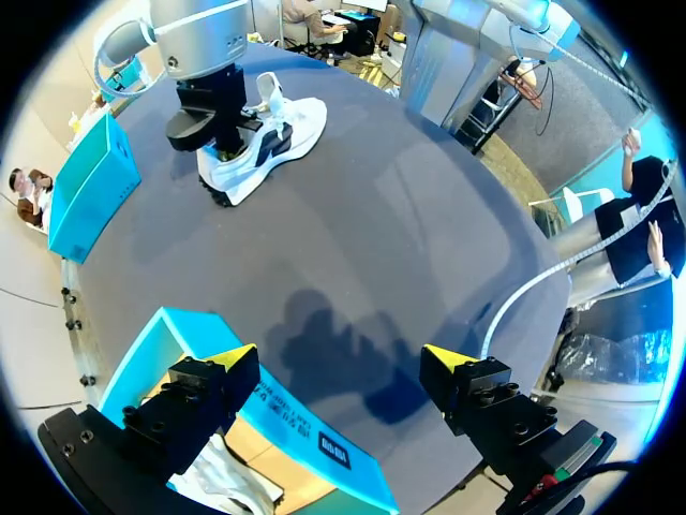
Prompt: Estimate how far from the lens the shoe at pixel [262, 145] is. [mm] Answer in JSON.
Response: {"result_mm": 318}

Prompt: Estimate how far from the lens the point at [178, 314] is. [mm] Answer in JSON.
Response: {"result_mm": 201}

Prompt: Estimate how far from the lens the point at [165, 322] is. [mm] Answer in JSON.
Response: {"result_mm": 179}

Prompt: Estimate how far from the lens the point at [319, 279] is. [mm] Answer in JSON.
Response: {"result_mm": 347}

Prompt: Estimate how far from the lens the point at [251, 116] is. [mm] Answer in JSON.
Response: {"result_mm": 241}

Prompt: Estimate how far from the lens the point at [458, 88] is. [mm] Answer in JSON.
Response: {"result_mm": 564}

